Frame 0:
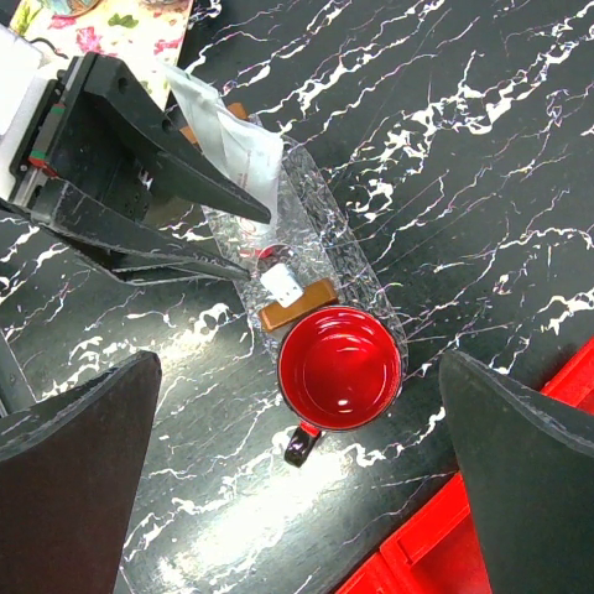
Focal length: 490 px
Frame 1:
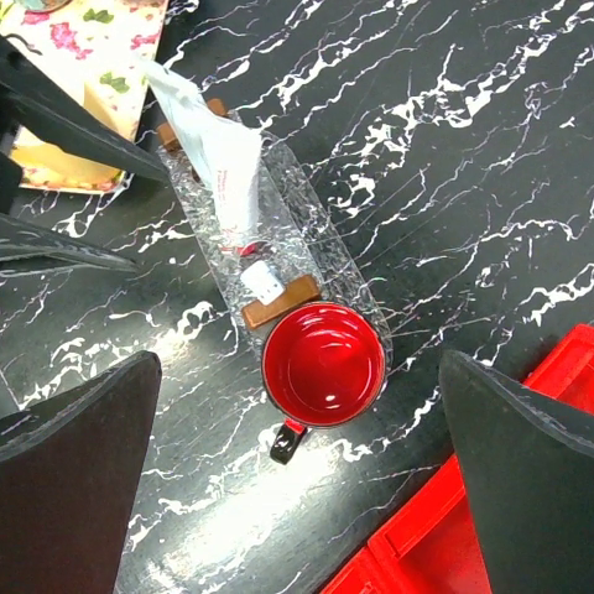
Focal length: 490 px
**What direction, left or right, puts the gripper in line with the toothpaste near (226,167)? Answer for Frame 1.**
Left

